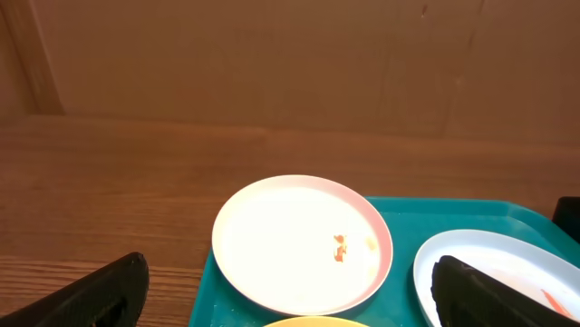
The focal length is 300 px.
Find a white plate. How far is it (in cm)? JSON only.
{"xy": [285, 221], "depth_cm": 34.8}
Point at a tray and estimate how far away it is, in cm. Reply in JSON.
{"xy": [418, 217], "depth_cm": 38.5}
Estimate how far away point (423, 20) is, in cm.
52.2
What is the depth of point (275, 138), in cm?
57.0
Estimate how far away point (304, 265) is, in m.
0.299
